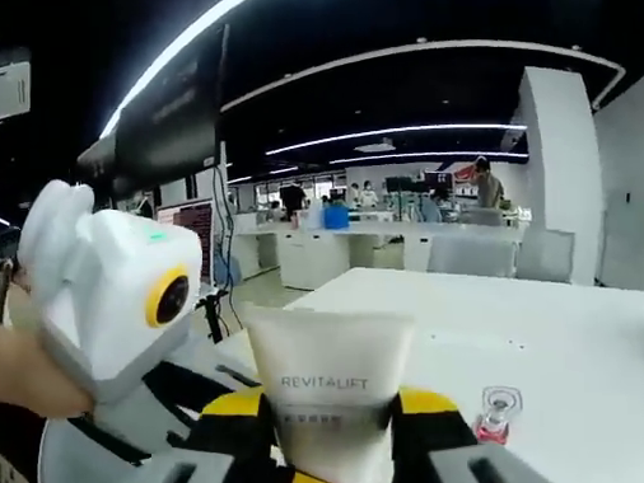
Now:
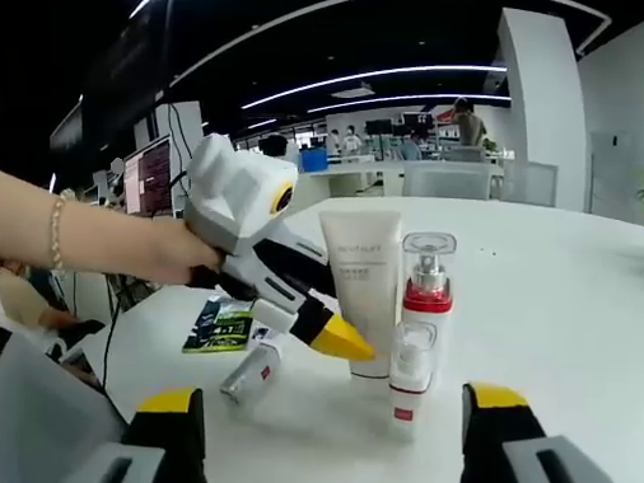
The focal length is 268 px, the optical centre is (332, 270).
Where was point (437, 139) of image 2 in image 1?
[453, 196]
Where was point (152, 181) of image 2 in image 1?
hidden
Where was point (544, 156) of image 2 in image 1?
[560, 218]
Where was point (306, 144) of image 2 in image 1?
[325, 195]
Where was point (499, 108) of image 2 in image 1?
[516, 165]
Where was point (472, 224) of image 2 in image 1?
[499, 309]
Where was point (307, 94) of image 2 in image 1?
[330, 146]
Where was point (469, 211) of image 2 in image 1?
[494, 292]
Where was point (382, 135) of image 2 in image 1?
[401, 192]
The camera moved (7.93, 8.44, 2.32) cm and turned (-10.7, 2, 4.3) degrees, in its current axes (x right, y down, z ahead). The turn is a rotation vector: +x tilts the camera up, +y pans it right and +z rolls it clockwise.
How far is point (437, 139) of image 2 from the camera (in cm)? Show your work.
In image 1: (453, 196)
Lens distortion: too large to triangulate
Depth: about 427.9 cm
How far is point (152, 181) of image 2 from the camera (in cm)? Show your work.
In image 1: hidden, so can't triangulate
Depth: about 60.0 cm
